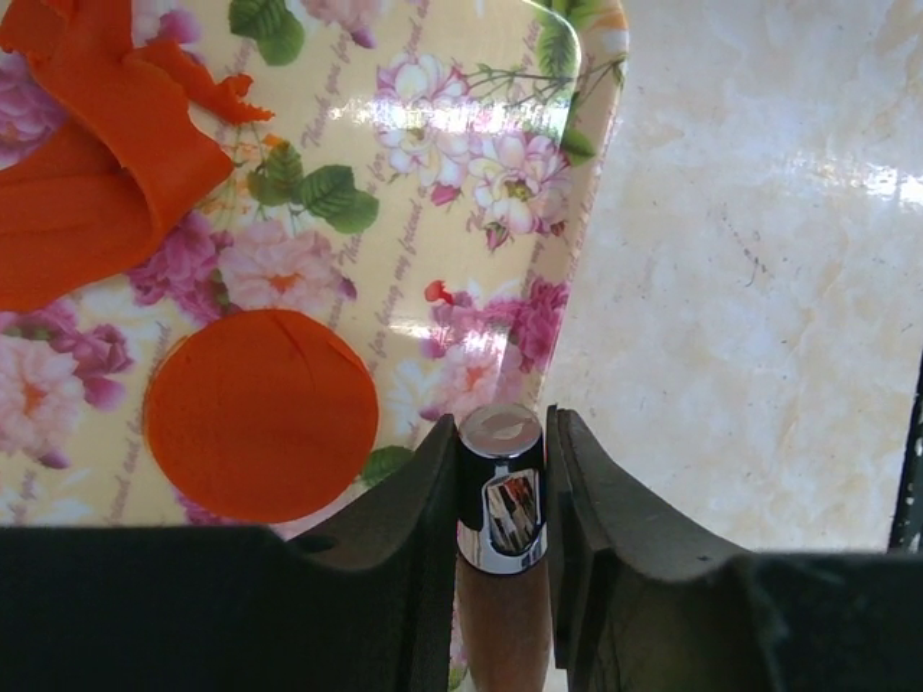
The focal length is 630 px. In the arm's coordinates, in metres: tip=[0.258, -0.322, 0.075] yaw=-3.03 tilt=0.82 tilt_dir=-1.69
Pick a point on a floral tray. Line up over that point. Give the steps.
Floral tray: pixel (392, 219)
Spot straight below the gripper: (512, 426)
Error right in the image: about -0.025 m
Error up in the image: about 0.054 m
Image right, in the arm's axes = (cos(yaw), sin(yaw)) = (cos(-3.03), sin(-3.03)) = (-0.994, -0.111)
Image up, in the arm's axes = (-sin(yaw), cos(yaw)) = (0.111, -0.994)
Move = error right * image right + error up * image up = -0.025 * (-0.994, -0.111) + 0.054 * (0.111, -0.994) = (0.031, -0.051) m
New position = tip + move = (0.258, -0.322) + (0.031, -0.051) = (0.289, -0.373) m
Distance to move = sqrt(0.031^2 + (-0.051)^2) = 0.060 m
Lined up before moving (within 0.02 m)? 0.060 >= 0.02, so no
